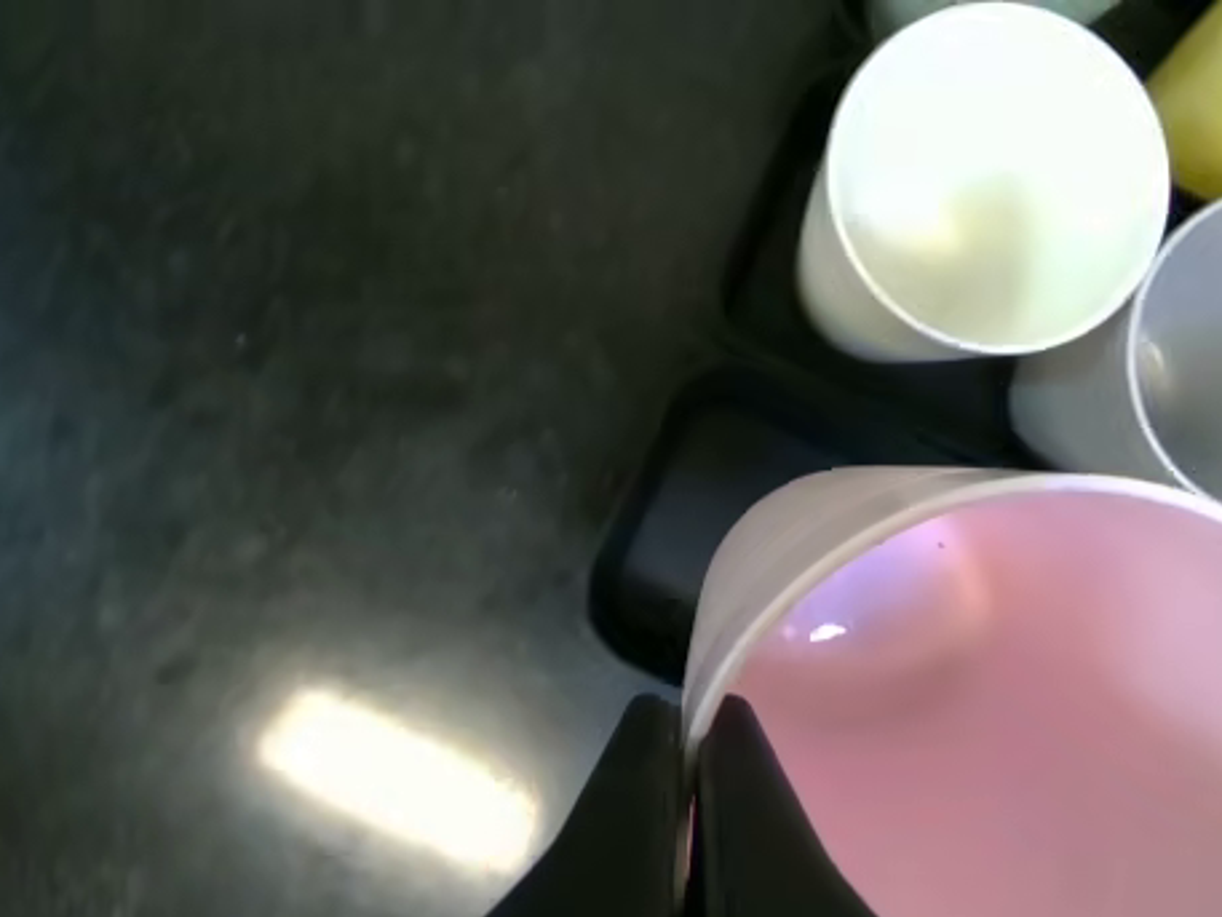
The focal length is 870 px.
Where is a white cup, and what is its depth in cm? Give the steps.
Location: (985, 81)
Edges: (816, 181), (1167, 181)
Apparent size = 1167 − 816 = 351 px
Real size ≈ 8.2 cm
Distance from the camera = focal length × real size / apparent size = 870 × 8.2 / 351 = 20.3 cm
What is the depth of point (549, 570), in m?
0.269
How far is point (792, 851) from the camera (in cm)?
6.6
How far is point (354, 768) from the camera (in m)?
0.261
